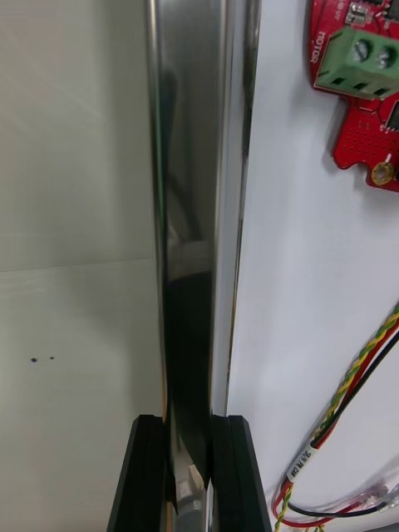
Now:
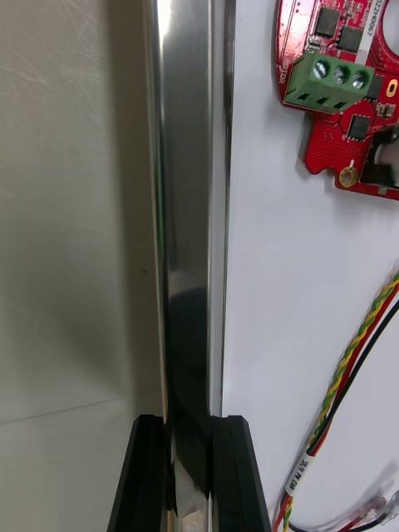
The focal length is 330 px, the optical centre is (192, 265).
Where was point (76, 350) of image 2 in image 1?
out of view
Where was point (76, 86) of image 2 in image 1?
out of view
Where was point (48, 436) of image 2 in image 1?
out of view
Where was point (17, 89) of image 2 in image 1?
out of view
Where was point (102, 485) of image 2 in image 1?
out of view
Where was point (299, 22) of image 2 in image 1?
out of view
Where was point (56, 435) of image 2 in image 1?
out of view
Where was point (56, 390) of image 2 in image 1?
out of view
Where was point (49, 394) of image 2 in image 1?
out of view
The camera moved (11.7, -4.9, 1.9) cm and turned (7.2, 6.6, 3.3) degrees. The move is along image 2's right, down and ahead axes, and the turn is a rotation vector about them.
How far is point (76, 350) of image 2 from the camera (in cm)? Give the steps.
In image 1: out of view, so can't triangulate
Depth by eye ≈ 9.9 cm
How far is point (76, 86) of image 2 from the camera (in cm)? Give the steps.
In image 1: out of view, so can't triangulate
Depth by eye ≈ 7.7 cm
